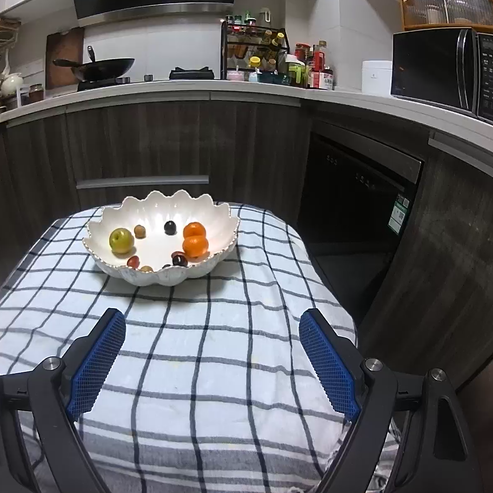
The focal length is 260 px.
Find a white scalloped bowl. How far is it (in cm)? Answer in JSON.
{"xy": [163, 277], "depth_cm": 35.6}
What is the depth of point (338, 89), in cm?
88.7
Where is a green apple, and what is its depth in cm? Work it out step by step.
Position in the image: (120, 240)
Endpoints: (121, 227), (121, 255)
Size in the image = 255 - 227 = 28 px
Real size ≈ 5.1 cm
Distance = focal length * real size / size in the image = 260 * 5.1 / 28 = 47.4 cm
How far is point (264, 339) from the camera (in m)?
0.32
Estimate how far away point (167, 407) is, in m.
0.23
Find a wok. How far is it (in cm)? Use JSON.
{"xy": [100, 66], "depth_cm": 89.8}
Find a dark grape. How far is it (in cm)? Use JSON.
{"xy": [170, 227], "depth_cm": 52.7}
